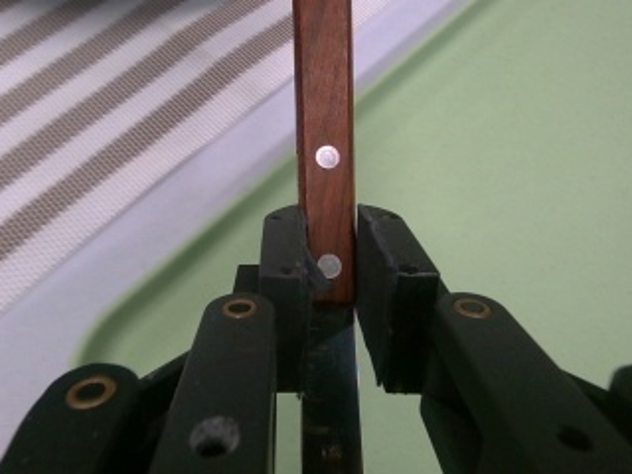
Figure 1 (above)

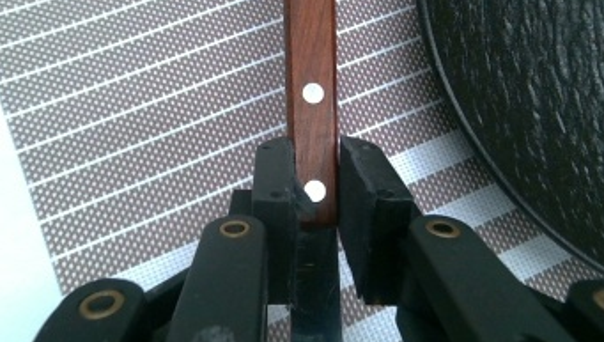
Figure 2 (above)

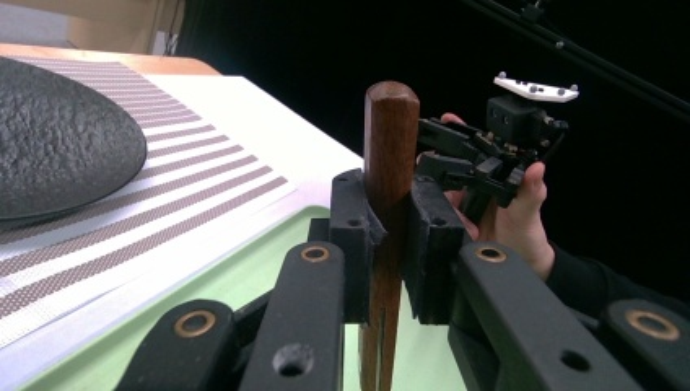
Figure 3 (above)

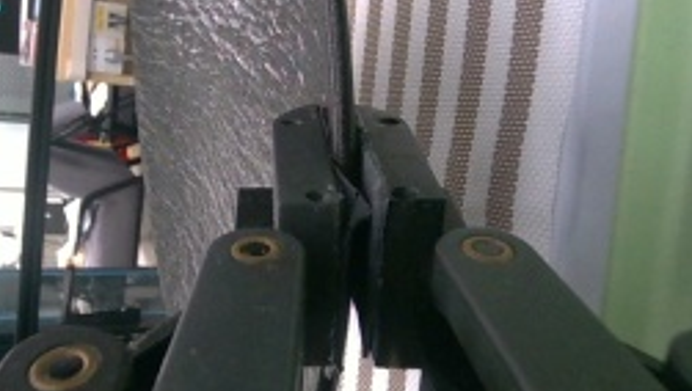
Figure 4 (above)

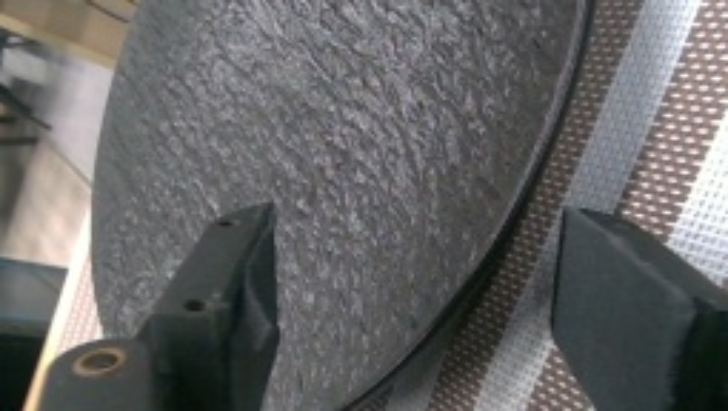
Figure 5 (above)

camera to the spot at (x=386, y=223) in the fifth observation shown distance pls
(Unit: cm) 14.4 cm or so.
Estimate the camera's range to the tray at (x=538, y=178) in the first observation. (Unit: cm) Its depth is about 18.8 cm.
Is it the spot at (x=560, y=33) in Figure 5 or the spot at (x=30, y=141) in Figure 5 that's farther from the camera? Farther: the spot at (x=30, y=141) in Figure 5
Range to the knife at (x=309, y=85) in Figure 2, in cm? Roughly 10.0 cm.
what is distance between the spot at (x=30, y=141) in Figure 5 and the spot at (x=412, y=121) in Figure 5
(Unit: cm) Approximately 320.2 cm.
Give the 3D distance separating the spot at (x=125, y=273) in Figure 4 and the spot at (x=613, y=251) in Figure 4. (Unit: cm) It's about 194.9 cm.
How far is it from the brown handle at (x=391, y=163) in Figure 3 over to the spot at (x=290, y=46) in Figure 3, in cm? Just about 127.6 cm.
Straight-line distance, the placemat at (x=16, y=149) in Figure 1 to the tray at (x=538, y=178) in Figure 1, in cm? ~21.1 cm
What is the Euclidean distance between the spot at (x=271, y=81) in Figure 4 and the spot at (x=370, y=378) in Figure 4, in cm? My estimate is 15.5 cm.
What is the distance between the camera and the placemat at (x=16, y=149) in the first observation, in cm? Somewhere near 15.6 cm.
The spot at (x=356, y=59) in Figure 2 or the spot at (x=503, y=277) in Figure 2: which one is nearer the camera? The spot at (x=503, y=277) in Figure 2 is closer to the camera.
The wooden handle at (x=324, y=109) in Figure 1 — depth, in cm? Close to 9.9 cm.
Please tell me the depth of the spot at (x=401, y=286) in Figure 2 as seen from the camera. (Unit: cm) The camera is 8.0 cm from the spot at (x=401, y=286) in Figure 2.
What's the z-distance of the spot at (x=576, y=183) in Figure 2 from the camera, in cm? About 12.6 cm.
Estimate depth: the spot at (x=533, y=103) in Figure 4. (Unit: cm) Depth: 19.0 cm.
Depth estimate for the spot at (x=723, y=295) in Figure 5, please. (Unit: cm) Maybe 7.0 cm.
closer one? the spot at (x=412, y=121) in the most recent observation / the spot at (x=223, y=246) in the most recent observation Pretty sure it's the spot at (x=223, y=246) in the most recent observation.
